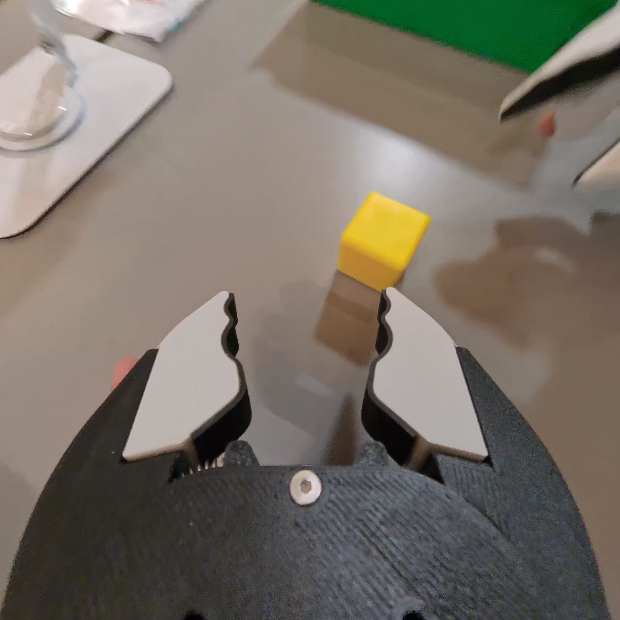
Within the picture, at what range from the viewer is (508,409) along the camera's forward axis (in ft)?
0.226

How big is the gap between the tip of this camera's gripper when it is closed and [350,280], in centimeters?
5.7

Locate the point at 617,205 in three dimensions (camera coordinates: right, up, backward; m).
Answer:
(0.239, 0.081, -0.202)

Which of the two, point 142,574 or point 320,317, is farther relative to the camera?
point 320,317

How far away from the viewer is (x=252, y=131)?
9.43 inches

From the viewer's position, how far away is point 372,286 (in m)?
0.182

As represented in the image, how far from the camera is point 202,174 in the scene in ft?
0.740

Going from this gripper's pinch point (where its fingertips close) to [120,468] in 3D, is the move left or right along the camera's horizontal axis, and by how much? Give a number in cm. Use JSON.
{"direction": "left", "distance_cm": 4.0}

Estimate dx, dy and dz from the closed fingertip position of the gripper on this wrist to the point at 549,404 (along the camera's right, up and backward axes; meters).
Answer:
(0.149, -0.068, -0.016)

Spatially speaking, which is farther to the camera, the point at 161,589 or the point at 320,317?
the point at 320,317

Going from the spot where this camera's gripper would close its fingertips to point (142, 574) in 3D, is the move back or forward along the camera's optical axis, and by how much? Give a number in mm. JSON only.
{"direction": "back", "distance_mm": 104}

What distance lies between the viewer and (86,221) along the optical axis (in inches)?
8.40

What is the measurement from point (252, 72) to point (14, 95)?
22.7cm

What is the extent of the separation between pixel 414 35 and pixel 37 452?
0.480 metres

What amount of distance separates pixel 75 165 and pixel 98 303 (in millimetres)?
136

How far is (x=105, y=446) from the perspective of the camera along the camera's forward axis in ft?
0.198

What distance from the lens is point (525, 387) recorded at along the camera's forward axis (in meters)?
0.164

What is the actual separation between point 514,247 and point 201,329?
8.78 inches

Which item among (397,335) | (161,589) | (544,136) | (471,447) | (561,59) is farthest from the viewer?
(544,136)

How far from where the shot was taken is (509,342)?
0.567ft

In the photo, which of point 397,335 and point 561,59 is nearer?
point 397,335

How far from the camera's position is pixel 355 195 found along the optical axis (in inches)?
8.41

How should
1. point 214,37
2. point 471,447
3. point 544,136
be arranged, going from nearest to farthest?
point 471,447
point 544,136
point 214,37

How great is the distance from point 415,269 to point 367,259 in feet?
0.180

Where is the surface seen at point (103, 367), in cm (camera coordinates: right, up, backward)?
(-13.9, -3.9, -17.5)

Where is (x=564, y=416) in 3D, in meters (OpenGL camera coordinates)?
(0.155, -0.064, -0.158)

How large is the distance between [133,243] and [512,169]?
0.315m
